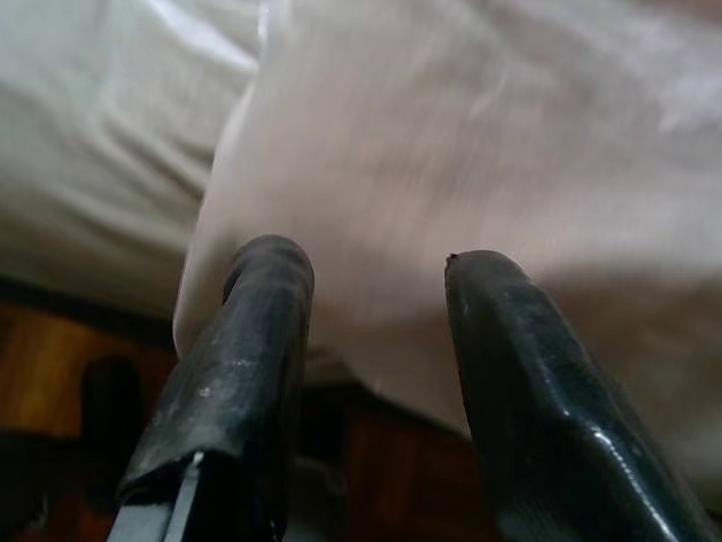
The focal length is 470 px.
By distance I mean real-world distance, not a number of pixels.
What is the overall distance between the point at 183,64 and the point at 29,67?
0.085 m

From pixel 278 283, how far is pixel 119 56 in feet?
0.817

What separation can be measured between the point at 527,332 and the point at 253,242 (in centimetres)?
5.7

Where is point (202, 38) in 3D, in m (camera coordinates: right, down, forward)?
(-0.090, -0.131, 0.255)

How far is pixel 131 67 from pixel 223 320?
248 millimetres

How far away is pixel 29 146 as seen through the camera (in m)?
0.242

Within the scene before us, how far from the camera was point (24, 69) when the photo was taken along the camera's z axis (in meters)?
0.250

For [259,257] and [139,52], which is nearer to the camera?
[259,257]

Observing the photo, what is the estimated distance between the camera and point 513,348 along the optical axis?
64 mm

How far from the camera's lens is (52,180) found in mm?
241

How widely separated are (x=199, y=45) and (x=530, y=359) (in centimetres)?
26.3

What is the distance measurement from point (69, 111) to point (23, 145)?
3.0 centimetres

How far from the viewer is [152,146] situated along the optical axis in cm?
24.4

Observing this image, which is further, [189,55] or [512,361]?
[189,55]

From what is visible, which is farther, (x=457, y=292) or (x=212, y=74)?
(x=212, y=74)

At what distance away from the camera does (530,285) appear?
8.0 cm

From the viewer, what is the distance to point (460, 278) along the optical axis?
0.299 feet

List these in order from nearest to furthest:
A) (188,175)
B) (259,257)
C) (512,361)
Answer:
(512,361)
(259,257)
(188,175)

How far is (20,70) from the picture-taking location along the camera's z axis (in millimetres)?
250

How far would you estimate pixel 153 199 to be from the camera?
24.1 centimetres

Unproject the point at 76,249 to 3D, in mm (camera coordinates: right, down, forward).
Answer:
(-154, -12, 244)

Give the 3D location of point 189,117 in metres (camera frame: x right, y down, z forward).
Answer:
(-0.093, -0.083, 0.245)

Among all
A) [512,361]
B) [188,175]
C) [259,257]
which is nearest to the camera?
[512,361]
